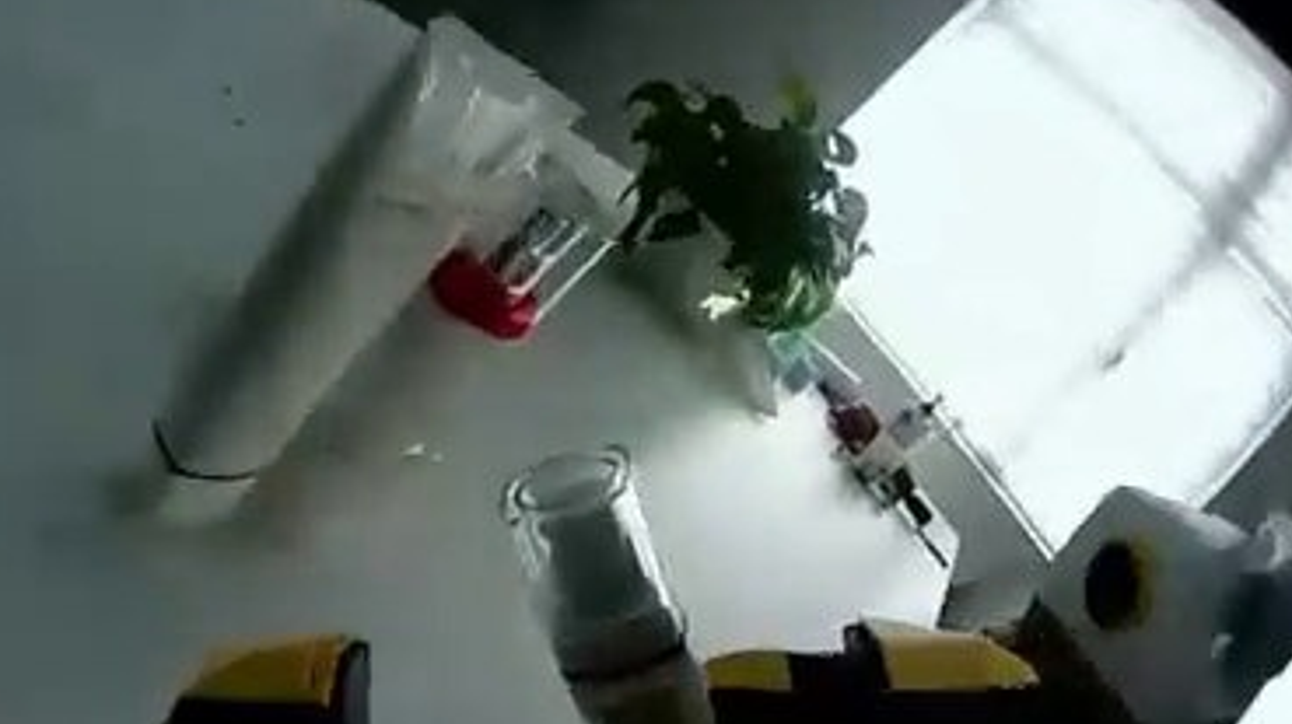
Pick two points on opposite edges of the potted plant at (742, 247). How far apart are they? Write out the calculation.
Actual span ≈ 26.9 cm
Endpoints: (739, 318), (749, 119)
Apparent span = √((749 − 739)² + (318 − 119)²) = 199 px
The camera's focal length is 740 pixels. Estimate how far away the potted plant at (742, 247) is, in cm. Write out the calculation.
Depth = focal length × actual span / apparent span = 740 × 26.9 / 199 = 100.0 cm
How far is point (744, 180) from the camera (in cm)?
92.6
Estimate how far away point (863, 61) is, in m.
2.434
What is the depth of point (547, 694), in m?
0.286
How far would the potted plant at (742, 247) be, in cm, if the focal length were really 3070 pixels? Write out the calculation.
Depth = focal length × actual span / apparent span = 3070 × 26.9 / 199 = 415.0 cm
